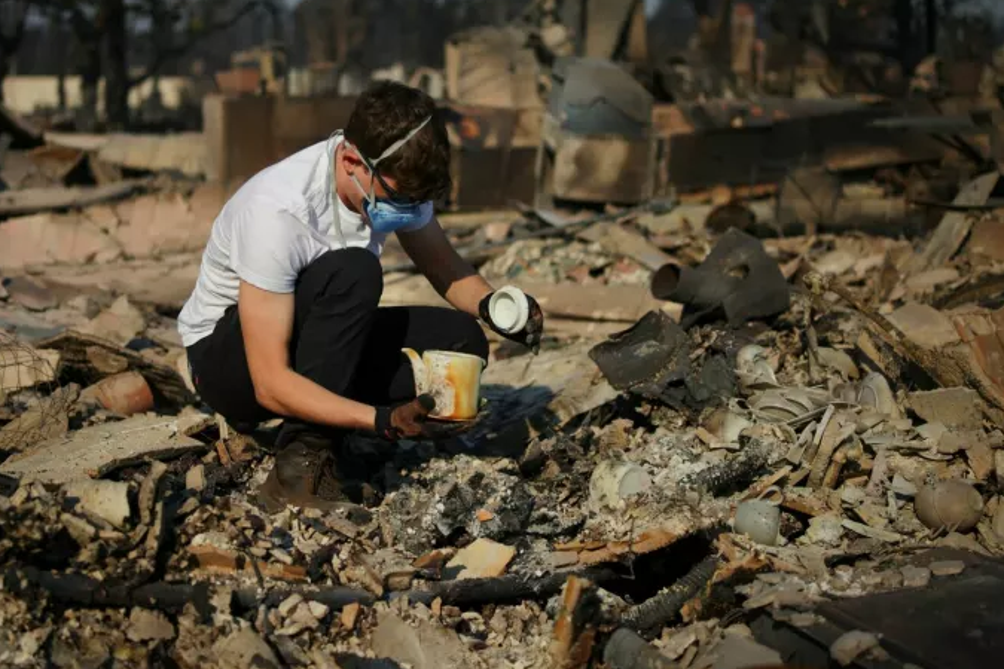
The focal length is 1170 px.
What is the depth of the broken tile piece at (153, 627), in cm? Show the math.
Endpoints: (125, 629), (174, 629)
Actual size ≈ 11.9 cm
Apparent size = 174 - 125 = 49 px
Depth = focal length × actual size / apparent size = 1170 × 11.9 / 49 = 284.1 cm
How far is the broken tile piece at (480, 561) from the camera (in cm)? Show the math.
Endpoints: (448, 560), (515, 556)
Actual size ≈ 19.4 cm
Apparent size = √((515 - 448)² + (560 - 556)²) = 67 px
Depth = focal length × actual size / apparent size = 1170 × 19.4 / 67 = 338.8 cm
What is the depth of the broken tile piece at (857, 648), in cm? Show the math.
Endpoints: (832, 659), (873, 633)
Actual size ≈ 11.0 cm
Apparent size = √((873 - 832)² + (659 - 633)²) = 49 px
Depth = focal length × actual size / apparent size = 1170 × 11.0 / 49 = 262.7 cm
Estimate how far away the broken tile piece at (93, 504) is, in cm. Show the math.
Endpoints: (62, 490), (130, 503)
Actual size ≈ 18.5 cm
Apparent size = √((130 - 62)² + (503 - 490)²) = 69 px
Depth = focal length × actual size / apparent size = 1170 × 18.5 / 69 = 313.7 cm
